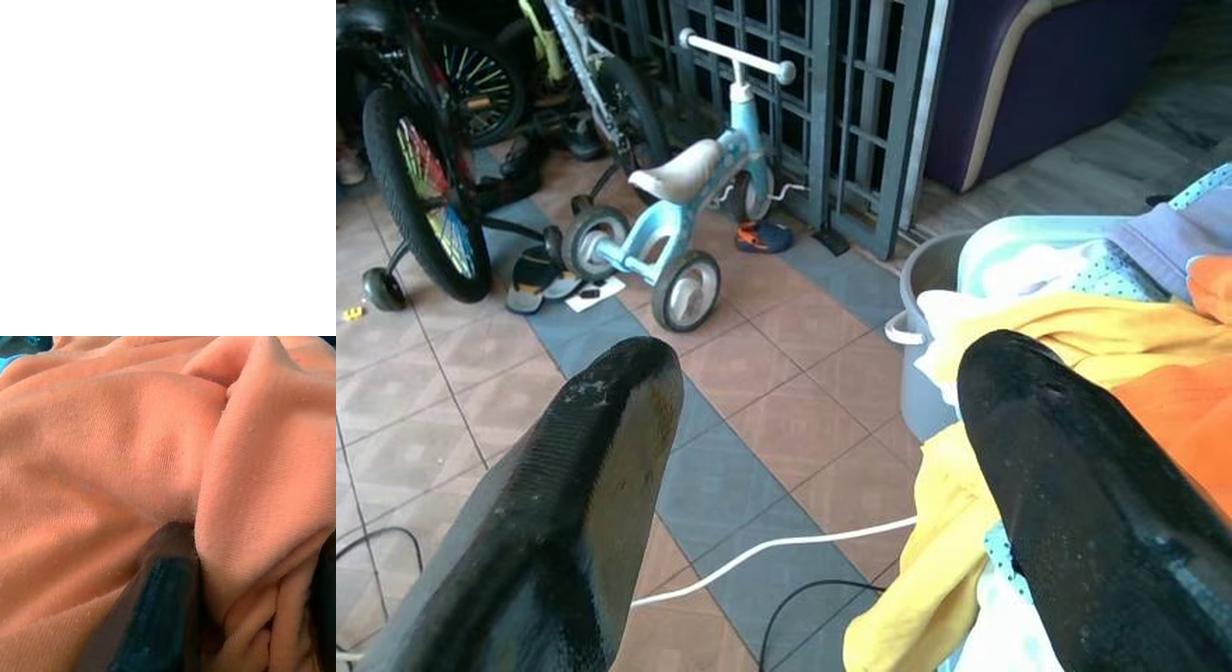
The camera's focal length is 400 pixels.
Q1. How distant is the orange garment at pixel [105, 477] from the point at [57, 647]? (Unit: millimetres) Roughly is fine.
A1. 39

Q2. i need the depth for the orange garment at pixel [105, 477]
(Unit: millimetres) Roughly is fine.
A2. 96

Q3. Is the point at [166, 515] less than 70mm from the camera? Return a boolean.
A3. false

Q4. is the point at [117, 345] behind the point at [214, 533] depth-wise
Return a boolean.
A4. true

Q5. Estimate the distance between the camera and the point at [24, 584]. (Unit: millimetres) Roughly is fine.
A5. 88

